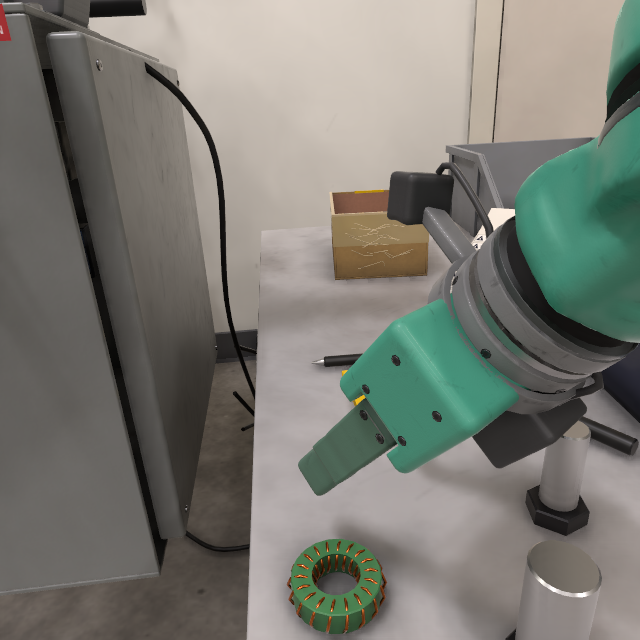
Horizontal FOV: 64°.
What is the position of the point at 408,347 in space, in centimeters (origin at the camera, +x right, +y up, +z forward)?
(3.1, -1.0, 18.0)

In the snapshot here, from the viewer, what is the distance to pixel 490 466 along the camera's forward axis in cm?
36.5

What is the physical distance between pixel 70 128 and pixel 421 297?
0.450 m

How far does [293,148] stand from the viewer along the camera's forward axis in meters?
1.289

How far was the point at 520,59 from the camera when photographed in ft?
4.128

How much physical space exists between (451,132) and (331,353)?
38.74 inches

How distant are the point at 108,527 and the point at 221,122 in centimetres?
102.2

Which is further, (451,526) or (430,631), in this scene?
(451,526)

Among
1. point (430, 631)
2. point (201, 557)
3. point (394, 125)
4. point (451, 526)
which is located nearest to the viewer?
point (430, 631)

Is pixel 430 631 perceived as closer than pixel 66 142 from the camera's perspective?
Yes

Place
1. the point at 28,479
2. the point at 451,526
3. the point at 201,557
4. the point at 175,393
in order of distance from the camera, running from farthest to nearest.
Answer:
1. the point at 201,557
2. the point at 175,393
3. the point at 28,479
4. the point at 451,526

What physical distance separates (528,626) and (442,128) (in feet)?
4.171

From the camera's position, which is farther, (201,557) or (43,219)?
(201,557)

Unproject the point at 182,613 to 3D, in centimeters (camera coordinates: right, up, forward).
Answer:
(-20.2, -43.2, 75.9)

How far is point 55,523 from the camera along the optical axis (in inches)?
18.51

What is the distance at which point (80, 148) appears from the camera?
36.9 cm

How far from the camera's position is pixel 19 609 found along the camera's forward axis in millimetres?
779

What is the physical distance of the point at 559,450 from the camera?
29.2 centimetres

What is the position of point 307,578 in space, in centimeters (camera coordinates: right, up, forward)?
(-0.7, -13.5, 26.9)

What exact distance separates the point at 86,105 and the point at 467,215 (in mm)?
751

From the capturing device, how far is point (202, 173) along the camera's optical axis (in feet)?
4.231

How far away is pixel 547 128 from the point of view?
132.9cm

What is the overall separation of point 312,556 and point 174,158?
1.707ft
